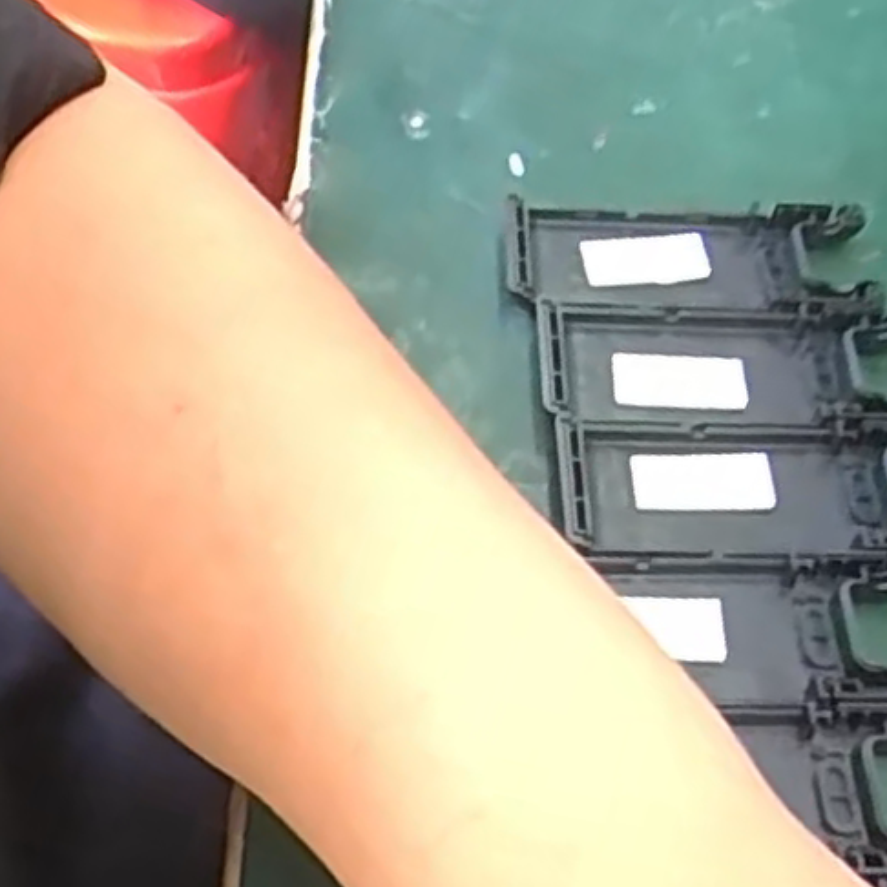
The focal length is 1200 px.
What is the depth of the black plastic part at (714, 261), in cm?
34.3
